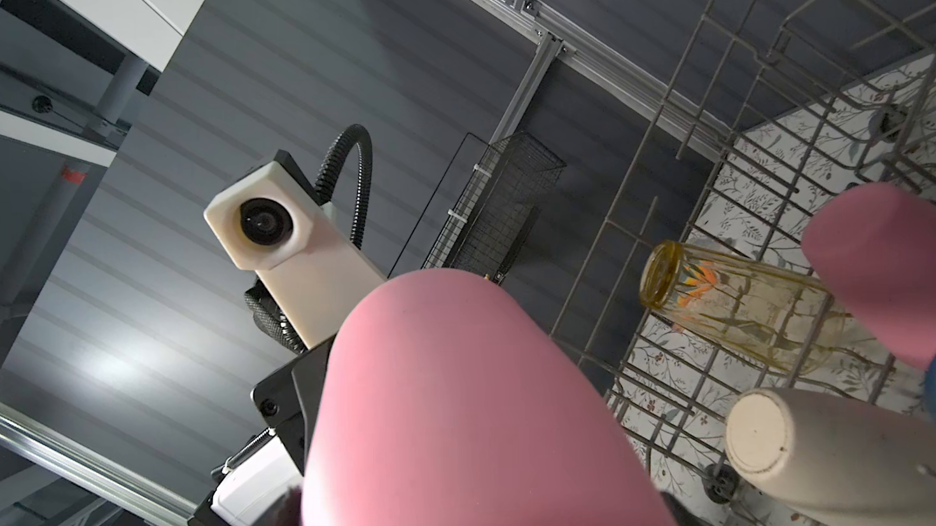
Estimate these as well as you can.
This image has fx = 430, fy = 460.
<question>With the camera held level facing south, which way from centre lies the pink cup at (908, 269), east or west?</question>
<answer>west</answer>
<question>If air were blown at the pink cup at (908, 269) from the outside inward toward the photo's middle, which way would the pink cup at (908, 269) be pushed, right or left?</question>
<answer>left</answer>
